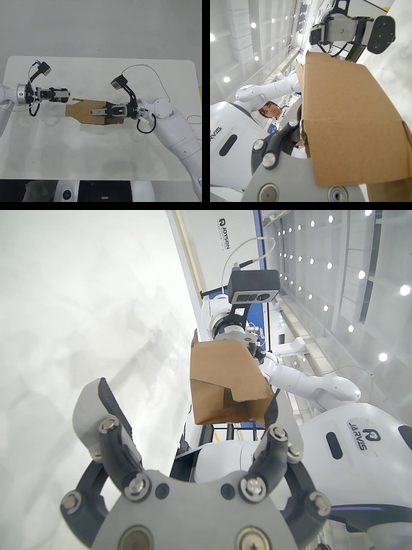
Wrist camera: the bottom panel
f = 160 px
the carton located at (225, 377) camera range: 0.17 m
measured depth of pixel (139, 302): 0.34 m
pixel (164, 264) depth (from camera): 0.45 m
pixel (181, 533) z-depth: 0.04 m
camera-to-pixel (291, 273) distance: 5.68 m
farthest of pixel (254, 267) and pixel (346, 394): pixel (254, 267)
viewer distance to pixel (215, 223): 2.18 m
